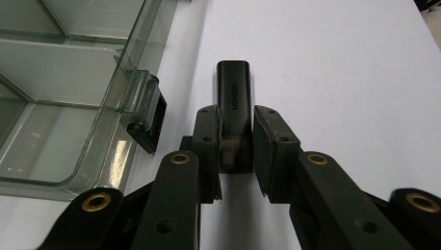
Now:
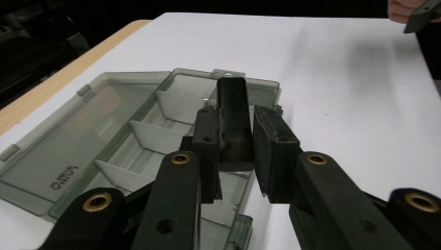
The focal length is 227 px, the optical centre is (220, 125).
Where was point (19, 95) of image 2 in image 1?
out of view
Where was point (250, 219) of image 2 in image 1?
[152, 78]
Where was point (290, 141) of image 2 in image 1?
on the gripper
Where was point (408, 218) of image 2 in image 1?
on the gripper
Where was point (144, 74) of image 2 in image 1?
out of view
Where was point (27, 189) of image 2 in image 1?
out of view
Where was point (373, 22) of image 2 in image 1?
out of view
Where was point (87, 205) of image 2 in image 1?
on the gripper
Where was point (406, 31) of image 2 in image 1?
out of view
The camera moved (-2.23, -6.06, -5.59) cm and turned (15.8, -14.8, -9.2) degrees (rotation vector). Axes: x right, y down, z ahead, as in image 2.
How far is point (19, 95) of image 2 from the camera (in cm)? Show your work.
In image 1: out of view, so can't triangulate
Depth: about 86.0 cm
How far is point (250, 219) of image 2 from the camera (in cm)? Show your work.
In image 1: (152, 78)
Lens distortion: small
With the camera's turn undone = (152, 78) rotated by (-15.8, 14.8, 9.2) degrees = (216, 137)
Parallax in y = 137 - 219 = -82 px
Pixels from centre = 137 - 125 = 12 px
Depth = (focal length * move down - pixels from centre * move ahead) / parallax = (227 * (-6.06) - 12 * (-5.59)) / (-82) = (-1375.62 - (-67.08)) / (-82) = -1308.54 / (-82) = 16.0 cm
